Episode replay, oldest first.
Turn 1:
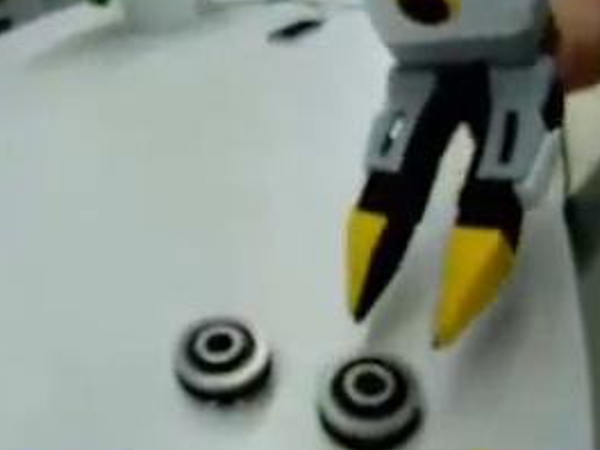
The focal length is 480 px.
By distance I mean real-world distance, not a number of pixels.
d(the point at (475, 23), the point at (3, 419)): 274 mm.
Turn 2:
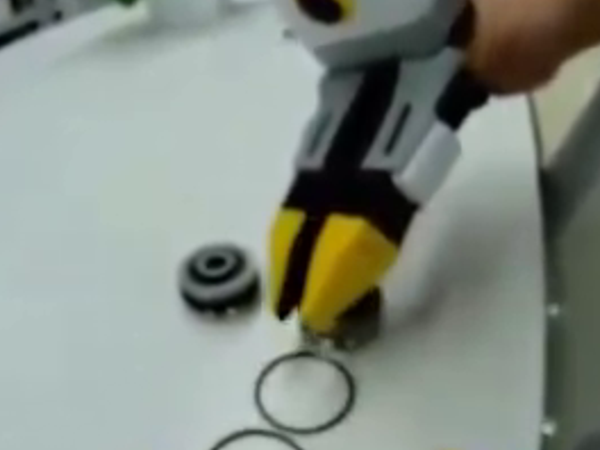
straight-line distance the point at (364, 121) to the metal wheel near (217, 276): 104 mm.
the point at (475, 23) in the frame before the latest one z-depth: 179 mm.
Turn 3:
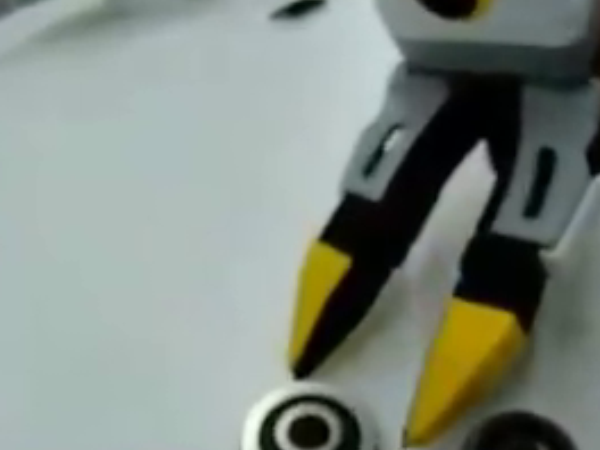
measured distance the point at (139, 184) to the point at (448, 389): 217 mm.
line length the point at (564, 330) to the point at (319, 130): 203 mm.
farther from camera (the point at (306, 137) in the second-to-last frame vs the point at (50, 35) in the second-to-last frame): The point at (50, 35) in the second-to-last frame.
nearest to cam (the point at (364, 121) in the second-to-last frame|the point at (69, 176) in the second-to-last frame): The point at (364, 121) in the second-to-last frame.
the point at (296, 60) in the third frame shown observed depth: 439 mm.
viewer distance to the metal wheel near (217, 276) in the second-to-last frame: 237 mm.
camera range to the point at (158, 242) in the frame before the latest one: 296 mm.
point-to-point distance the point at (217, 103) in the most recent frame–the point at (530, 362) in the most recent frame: 292 mm.
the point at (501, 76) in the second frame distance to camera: 222 mm.
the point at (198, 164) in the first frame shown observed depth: 363 mm.
